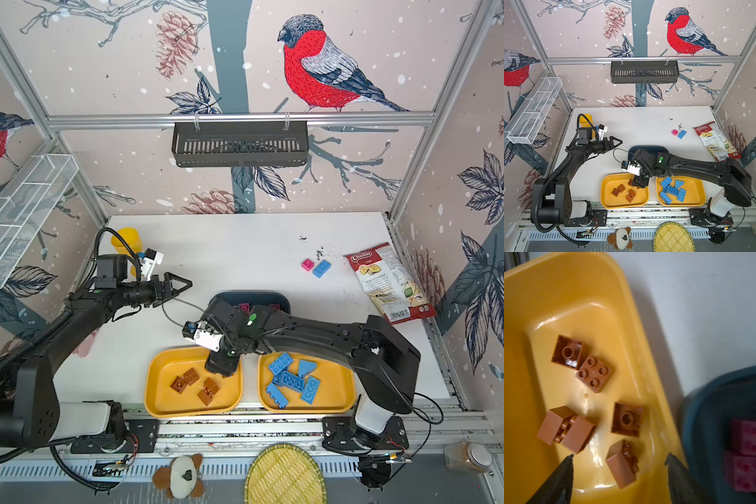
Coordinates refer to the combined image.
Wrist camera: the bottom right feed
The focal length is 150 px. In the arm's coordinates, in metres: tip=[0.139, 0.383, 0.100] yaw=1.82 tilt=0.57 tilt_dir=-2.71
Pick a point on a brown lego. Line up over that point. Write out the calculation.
Brown lego: pixel (622, 464)
Going straight down, the gripper lands at: (626, 434)
Error right in the picture ~ -0.004 m
Error up in the picture ~ -0.026 m
Picture right, in the arm's axes = (cos(yaw), sin(yaw)) = (cos(1.82), sin(1.82)) = (-0.247, 0.969)
Picture up, in the arm's axes = (-sin(yaw), cos(yaw)) = (-0.969, -0.247)
Move = error right * picture right + error up * picture up = -0.004 * (-0.247, 0.969) + (-0.026) * (-0.969, -0.247) = (0.026, 0.003) m
Goal = tip + move = (0.139, 0.383) + (0.026, 0.003) = (0.165, 0.386) m
Distance to move = sqrt(0.026**2 + 0.003**2) = 0.026 m
Lined up already (within 0.02 m)? 0.026 >= 0.02, so no
